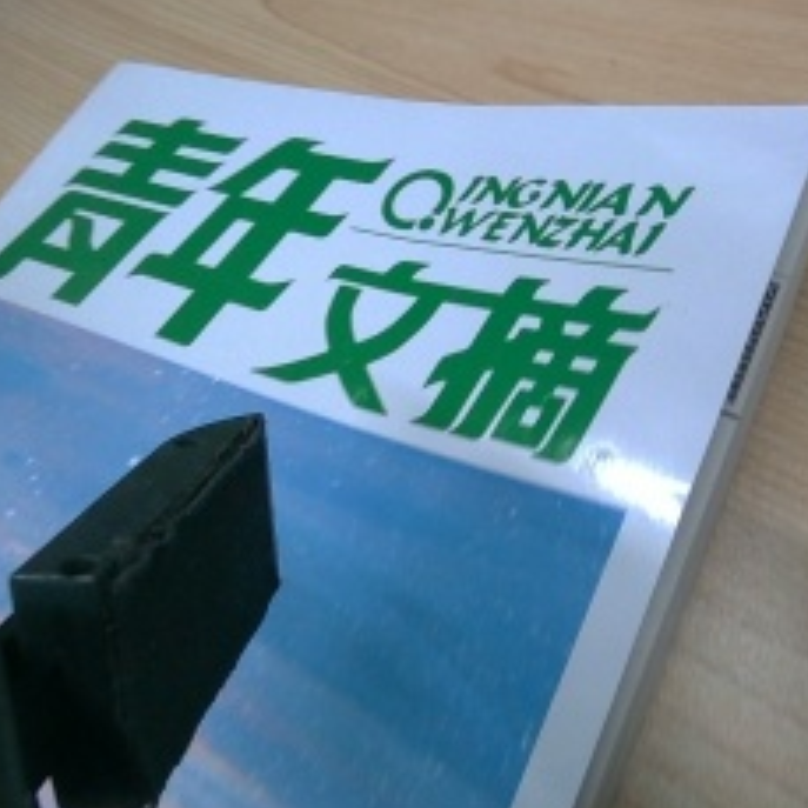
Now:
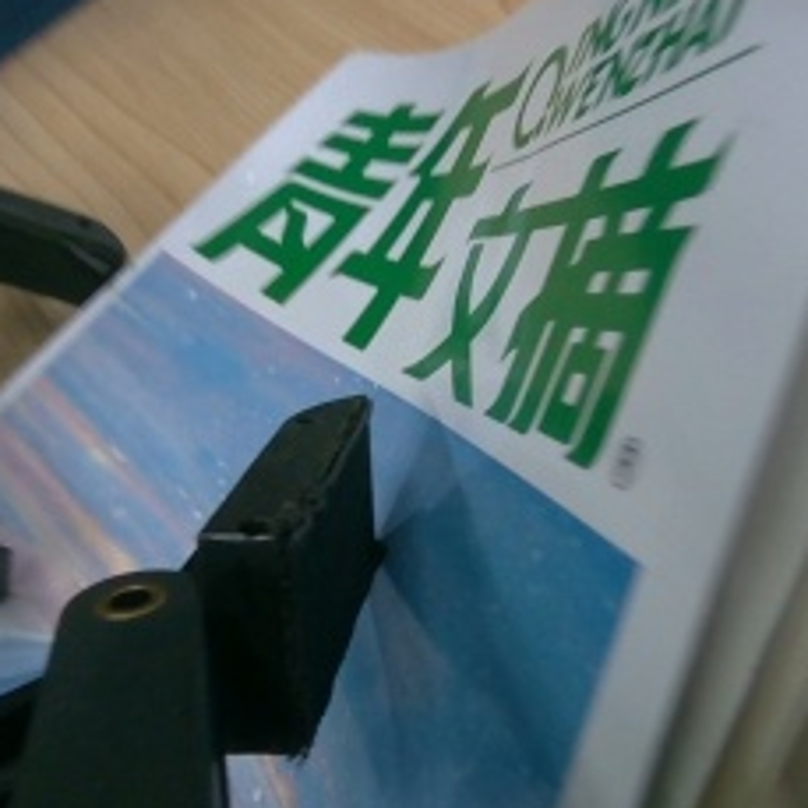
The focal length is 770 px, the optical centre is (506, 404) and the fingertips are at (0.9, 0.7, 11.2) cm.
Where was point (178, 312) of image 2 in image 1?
out of view
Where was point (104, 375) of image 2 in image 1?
out of view
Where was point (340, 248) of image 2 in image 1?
[135, 250]
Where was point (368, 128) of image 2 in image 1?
[149, 138]
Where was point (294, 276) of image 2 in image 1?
[87, 279]
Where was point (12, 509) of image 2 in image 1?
out of view
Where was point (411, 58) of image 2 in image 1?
[187, 73]
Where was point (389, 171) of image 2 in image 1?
[184, 182]
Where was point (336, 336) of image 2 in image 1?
[148, 332]
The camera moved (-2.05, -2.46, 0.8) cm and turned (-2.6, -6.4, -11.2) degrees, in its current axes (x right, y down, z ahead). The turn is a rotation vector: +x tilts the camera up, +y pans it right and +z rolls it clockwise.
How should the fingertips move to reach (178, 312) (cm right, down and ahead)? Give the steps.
In image 1: out of view, so can't triangulate
Estimated depth ≈ 17.4 cm
Right of the camera = (x - centre x) × depth / focal length = (178 - 506) × 17.4 / 770 = -7.4 cm
Down from the camera = (y - centre y) × depth / focal length = (312 - 404) × 17.4 / 770 = -2.1 cm
Offset = (right, down, depth) - fingertips = (-7.4, -2.1, 17.4) - (0.9, 0.7, 11.2) = (-8.3, -2.8, 6.2) cm
Between the fingers? no
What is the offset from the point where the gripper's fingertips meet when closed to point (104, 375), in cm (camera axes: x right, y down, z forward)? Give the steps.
In image 1: out of view, so can't triangulate
Estimated depth ≈ 17.0 cm
Right of the camera = (x - centre x) × depth / focal length = (104 - 506) × 17.0 / 770 = -8.9 cm
Down from the camera = (y - centre y) × depth / focal length = (375 - 404) × 17.0 / 770 = -0.6 cm
Offset = (right, down, depth) - fingertips = (-8.9, -0.6, 17.0) - (0.9, 0.7, 11.2) = (-9.8, -1.3, 5.8) cm
Between the fingers? no
